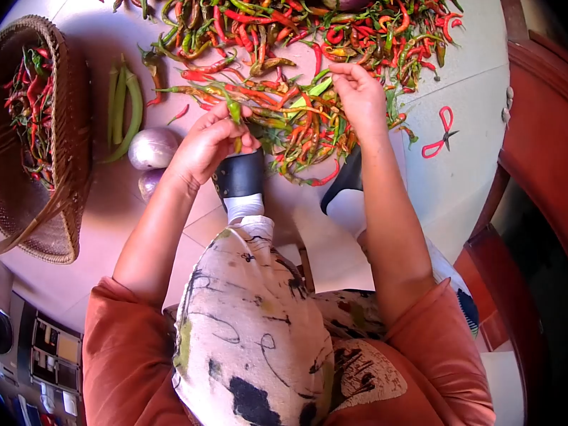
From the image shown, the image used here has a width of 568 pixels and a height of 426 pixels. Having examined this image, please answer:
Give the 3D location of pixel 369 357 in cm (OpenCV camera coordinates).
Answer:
(8.5, 14.2, 16.9)

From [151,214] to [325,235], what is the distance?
2.058 m

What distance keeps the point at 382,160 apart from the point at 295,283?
18.6cm

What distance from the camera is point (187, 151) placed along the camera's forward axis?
23.8 cm

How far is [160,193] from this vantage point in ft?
0.786

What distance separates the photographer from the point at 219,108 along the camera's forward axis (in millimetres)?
260

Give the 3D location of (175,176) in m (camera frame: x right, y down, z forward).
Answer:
(-0.133, -0.044, 0.244)

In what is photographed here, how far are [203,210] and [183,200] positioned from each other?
23.3cm

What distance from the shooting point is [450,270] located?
291 millimetres

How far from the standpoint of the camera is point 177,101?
0.303m

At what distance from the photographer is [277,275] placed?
0.190 meters

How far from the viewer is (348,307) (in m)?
0.374

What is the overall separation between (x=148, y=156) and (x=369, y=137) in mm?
329

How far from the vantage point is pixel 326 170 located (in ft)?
1.710

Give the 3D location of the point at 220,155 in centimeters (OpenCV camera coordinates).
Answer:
(-9.1, -8.2, 29.7)

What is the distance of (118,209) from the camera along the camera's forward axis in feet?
1.360

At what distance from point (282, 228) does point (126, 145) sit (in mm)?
514
